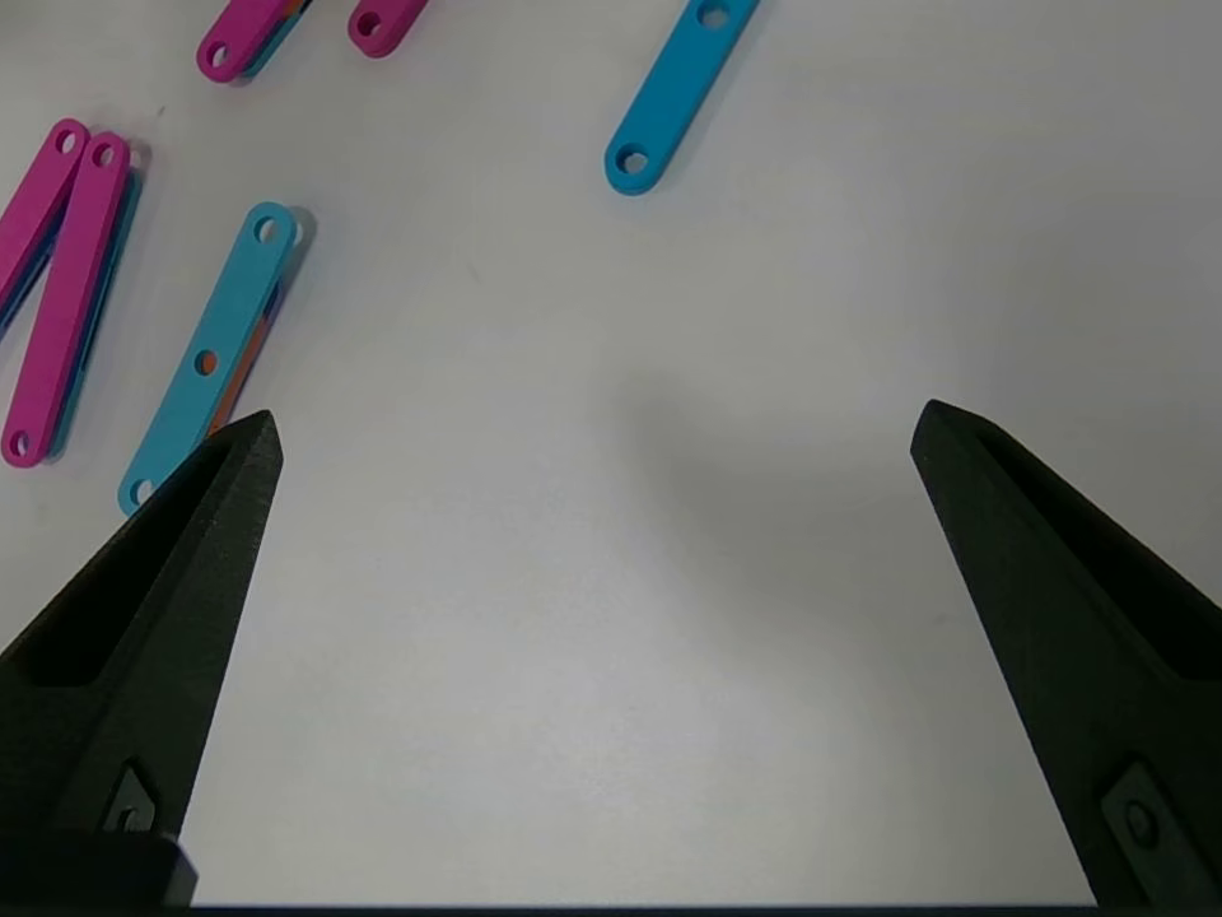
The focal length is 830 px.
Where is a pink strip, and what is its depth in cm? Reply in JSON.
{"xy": [105, 163], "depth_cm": 31.5}
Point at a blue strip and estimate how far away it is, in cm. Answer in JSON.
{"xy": [643, 161], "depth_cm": 25.9}
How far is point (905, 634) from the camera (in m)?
0.22
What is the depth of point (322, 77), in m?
0.30
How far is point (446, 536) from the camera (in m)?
0.26
